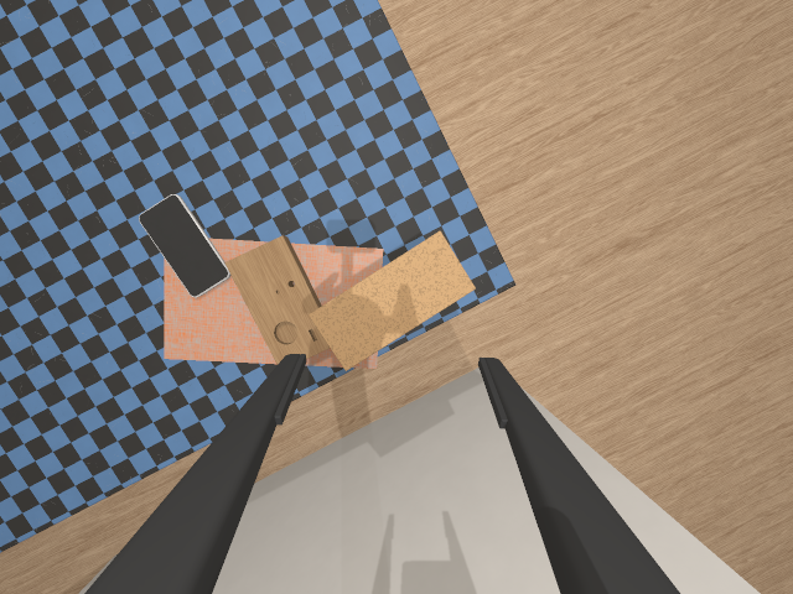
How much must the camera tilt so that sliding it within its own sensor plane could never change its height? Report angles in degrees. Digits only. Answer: 5
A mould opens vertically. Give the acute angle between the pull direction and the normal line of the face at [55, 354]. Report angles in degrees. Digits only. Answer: 0
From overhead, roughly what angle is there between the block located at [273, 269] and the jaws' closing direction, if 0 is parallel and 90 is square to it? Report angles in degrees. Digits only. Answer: 64
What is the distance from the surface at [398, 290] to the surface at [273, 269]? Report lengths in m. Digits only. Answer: 0.22
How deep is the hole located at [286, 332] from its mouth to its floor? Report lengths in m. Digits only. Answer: 0.01
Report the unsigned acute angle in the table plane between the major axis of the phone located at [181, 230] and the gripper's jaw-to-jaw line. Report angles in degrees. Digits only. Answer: 57
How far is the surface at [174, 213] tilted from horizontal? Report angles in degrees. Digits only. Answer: 0
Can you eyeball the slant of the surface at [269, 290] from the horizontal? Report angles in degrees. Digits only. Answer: 1
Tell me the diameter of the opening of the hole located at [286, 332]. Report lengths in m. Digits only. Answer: 0.04
